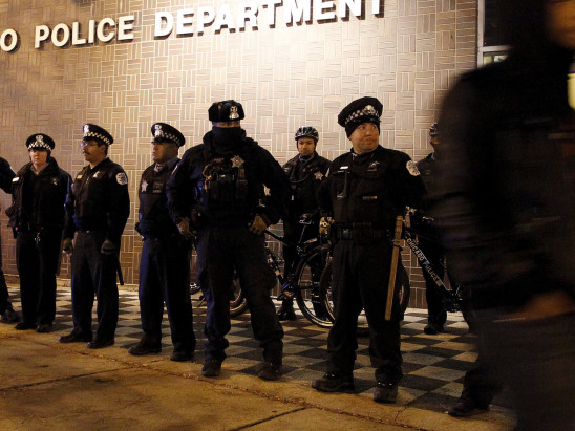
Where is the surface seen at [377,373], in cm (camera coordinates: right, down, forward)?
(56, 100, 437)

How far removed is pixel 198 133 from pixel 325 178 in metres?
5.53

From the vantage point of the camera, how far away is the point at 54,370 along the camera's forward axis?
5.02 m

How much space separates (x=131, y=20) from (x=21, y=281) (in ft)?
16.7

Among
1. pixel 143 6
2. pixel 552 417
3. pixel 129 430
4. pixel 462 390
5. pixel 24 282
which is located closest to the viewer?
pixel 552 417

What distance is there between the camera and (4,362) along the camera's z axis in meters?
5.25

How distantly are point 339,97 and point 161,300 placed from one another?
4.39m

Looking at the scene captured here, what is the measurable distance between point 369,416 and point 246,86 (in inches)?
258

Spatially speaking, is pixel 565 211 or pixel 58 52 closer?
pixel 565 211

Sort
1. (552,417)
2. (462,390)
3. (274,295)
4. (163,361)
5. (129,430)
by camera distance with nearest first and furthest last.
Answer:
(552,417)
(129,430)
(462,390)
(163,361)
(274,295)

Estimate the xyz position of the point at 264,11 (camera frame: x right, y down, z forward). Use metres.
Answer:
(-0.31, -2.81, 9.66)

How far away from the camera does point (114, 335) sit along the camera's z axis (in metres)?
6.36

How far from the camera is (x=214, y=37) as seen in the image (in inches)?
394

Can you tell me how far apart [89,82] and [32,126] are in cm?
125

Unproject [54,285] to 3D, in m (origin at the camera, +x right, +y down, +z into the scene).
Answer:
(-2.30, 0.69, 6.80)

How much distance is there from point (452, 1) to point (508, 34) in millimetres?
7167

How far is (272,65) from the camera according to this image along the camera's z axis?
958 cm

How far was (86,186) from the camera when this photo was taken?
606 centimetres

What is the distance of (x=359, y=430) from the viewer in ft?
12.1

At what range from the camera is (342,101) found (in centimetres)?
911

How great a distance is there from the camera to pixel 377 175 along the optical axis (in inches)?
175

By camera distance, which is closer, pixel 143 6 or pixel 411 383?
pixel 411 383

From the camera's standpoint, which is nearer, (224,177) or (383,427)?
(383,427)
